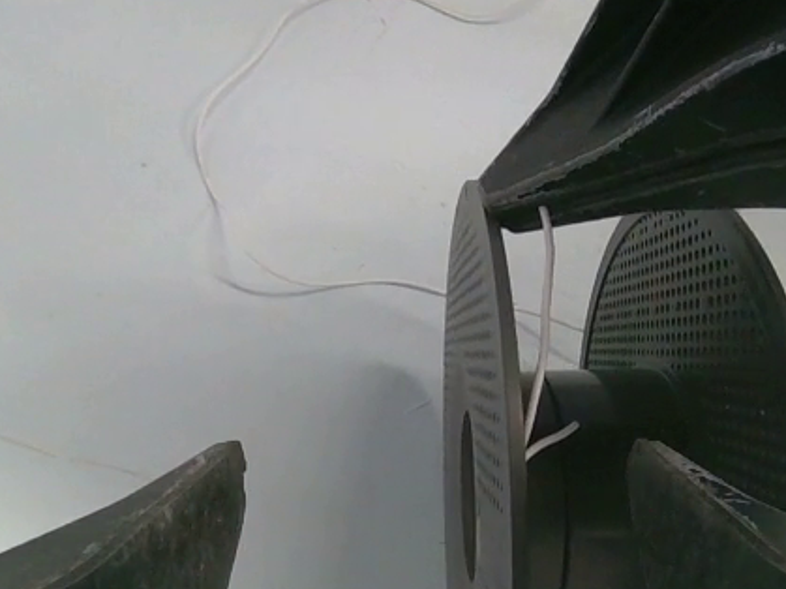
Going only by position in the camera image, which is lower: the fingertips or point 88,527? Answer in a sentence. In the camera image, point 88,527 appears lower than the fingertips.
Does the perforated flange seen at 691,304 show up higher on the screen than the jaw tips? Yes.
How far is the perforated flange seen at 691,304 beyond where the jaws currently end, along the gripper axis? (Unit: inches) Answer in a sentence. The forward offset of the perforated flange seen at 691,304 from the gripper's fingertips along the approach axis is 2.4 in.
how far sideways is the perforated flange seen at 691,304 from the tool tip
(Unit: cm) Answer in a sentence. Relative to the jaws, the side-to-side position of the perforated flange seen at 691,304 is 7.2 cm to the right.
